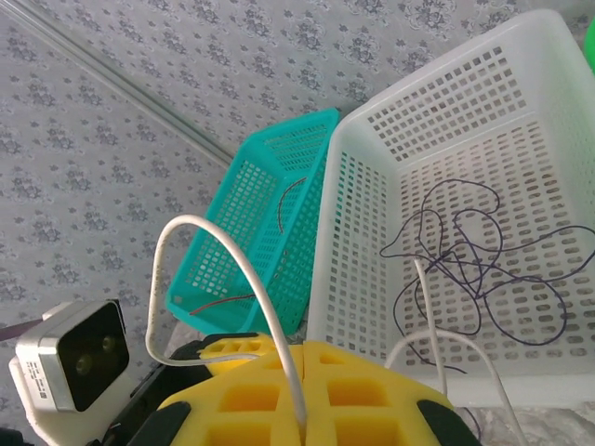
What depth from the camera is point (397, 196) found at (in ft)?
1.600

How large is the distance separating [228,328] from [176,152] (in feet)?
1.803

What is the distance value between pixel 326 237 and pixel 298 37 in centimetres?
35.9

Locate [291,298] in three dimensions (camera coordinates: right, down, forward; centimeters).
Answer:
(-1.0, 10.0, 48.4)

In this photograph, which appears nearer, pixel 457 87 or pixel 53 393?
pixel 53 393

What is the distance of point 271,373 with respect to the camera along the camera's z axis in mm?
74

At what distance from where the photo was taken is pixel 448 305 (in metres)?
0.368

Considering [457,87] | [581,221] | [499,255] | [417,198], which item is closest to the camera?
[581,221]

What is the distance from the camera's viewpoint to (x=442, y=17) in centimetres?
47.9

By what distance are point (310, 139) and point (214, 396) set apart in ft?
1.839

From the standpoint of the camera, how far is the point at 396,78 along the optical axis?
0.589 meters

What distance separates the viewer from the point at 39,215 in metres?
0.675

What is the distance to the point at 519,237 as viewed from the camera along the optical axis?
351 millimetres

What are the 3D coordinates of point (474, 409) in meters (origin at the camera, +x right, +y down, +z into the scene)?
(0.154, 0.163, 0.314)

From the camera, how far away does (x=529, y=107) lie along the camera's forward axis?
1.311ft

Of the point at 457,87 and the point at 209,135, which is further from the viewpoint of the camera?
the point at 209,135

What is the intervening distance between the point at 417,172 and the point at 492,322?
0.731ft
